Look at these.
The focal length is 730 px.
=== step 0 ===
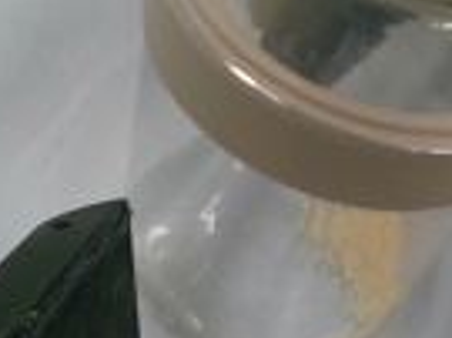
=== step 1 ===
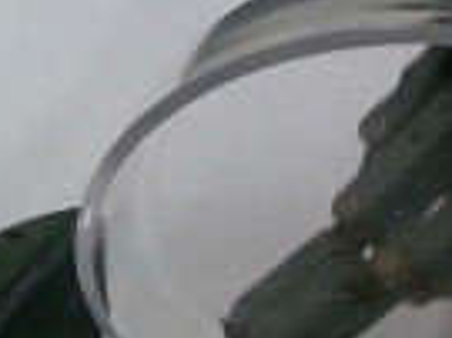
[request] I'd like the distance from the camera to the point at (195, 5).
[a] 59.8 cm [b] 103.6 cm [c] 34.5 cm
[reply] c
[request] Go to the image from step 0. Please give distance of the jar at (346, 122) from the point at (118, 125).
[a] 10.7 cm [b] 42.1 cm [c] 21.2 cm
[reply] a
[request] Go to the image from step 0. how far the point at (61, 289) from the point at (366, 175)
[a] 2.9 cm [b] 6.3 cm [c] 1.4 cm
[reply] b
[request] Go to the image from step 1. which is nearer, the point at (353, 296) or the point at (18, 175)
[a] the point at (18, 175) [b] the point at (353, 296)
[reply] b
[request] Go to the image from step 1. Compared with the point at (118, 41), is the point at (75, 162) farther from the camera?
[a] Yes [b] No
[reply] b
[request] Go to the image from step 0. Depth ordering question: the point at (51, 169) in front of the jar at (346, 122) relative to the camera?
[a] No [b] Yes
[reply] a
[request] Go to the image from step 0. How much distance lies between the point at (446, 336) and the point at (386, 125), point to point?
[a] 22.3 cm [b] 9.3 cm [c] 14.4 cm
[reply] b
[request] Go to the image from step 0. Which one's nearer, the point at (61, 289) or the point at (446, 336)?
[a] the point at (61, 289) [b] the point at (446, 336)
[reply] a
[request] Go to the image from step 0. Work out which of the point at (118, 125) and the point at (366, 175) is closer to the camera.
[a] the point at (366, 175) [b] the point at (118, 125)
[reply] a
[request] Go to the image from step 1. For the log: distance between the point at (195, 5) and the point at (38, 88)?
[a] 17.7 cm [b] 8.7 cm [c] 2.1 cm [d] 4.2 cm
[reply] b
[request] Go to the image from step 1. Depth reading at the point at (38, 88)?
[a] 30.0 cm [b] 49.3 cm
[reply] a
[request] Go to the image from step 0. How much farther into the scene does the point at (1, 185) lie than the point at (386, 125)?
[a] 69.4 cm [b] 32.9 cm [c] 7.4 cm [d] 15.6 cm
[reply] c
